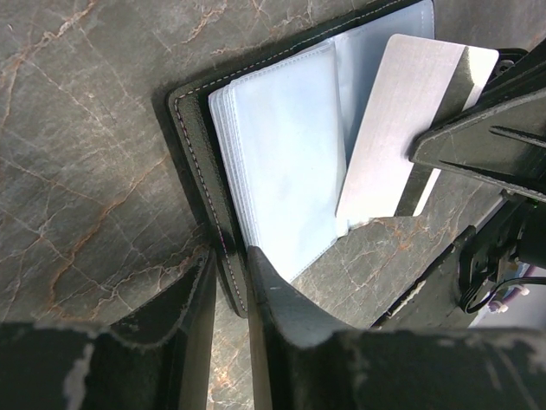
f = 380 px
* **the thin whitish credit card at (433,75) along-axis offset from the gripper tips:** 67 mm
* **left or right from the fingertips to the thin whitish credit card:** right
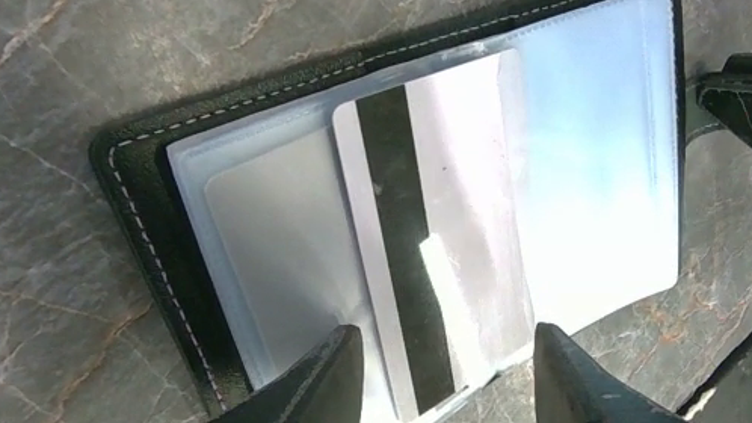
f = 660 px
* **the black cover at (129,147) along-axis offset from the gripper tips:** 11 mm
* **left or right from the fingertips to the card holder at (595,37):** right
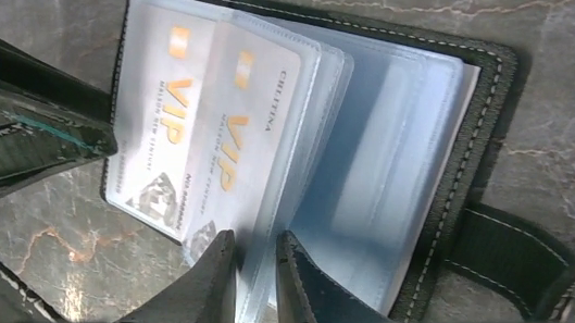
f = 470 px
* **the thin whitish credit card at (169,48) along-axis offset from the gripper tips:** 77 mm
* **left or right from the fingertips to the thin whitish credit card at (169,48):** left
